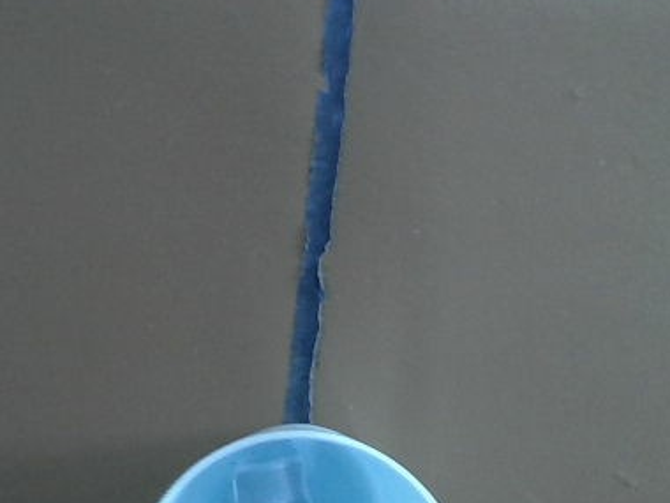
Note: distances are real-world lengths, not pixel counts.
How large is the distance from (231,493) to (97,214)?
0.10m

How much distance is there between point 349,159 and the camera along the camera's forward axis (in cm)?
27.3

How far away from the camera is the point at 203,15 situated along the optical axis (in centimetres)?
27.4

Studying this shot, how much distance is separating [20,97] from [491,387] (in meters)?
0.18

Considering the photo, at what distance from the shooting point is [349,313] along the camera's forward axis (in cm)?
27.0

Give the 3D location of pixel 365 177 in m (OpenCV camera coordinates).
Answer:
(0.010, -0.024, 0.273)

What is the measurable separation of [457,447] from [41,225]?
6.16 inches

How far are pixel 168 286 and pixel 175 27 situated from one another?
0.09 metres

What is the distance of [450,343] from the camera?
0.27 m

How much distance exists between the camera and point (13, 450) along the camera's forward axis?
262 millimetres

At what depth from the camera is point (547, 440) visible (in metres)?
0.27

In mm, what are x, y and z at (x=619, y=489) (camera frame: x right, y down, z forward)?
(91, 77, 270)

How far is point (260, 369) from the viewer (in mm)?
267

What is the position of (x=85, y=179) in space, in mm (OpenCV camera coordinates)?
(-84, -24, 269)

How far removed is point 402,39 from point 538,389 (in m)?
0.12

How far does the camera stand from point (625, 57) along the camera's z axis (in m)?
0.28

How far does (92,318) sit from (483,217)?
134 millimetres

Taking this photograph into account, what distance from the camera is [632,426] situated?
0.890 feet
